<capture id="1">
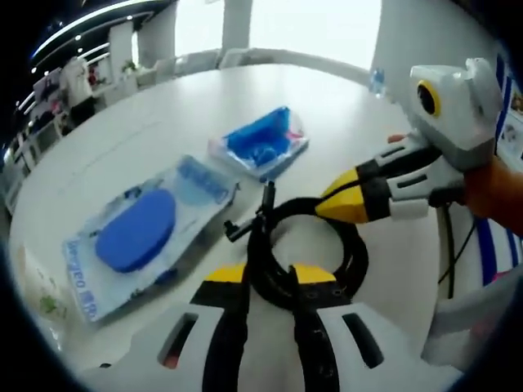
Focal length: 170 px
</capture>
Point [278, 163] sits 0.209 m from the camera.
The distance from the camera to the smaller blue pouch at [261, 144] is 0.221 m.
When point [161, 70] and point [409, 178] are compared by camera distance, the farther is point [161, 70].
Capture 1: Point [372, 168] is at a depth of 0.132 m.
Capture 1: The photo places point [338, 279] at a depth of 0.123 m.
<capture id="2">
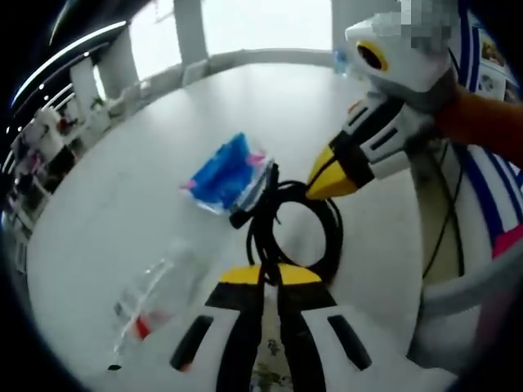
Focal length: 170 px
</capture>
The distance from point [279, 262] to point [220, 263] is 0.081 m.
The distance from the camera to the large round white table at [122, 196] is 0.256 m.
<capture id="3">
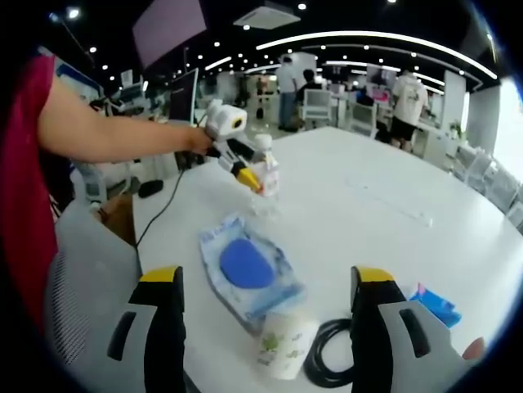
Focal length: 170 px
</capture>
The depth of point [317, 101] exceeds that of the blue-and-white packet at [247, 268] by 2.192 m.
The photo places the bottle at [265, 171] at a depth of 0.319 m.
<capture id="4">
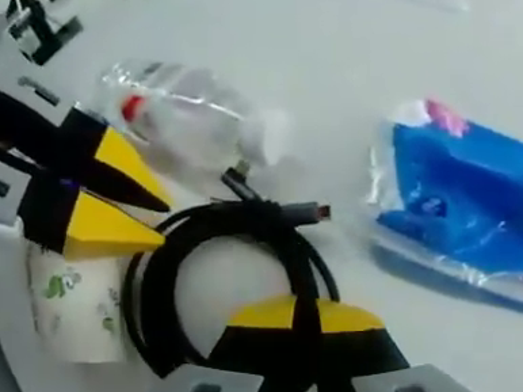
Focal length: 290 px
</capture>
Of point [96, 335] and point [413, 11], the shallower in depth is point [96, 335].
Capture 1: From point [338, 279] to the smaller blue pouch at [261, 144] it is 0.180 m.
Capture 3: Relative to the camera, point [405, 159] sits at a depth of 0.649 m.
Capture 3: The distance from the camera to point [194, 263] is 0.287 m.
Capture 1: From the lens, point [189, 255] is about 0.132 m away.
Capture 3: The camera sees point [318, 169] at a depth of 0.560 m.
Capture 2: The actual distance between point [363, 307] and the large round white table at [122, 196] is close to 0.426 m.
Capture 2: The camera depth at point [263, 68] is 1.125 m.
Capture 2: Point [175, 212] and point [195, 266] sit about 0.092 m from each other.
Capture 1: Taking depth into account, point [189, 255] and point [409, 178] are 0.189 m apart.
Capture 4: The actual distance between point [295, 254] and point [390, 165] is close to 0.064 m.
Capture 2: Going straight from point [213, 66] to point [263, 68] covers 1.472 m.
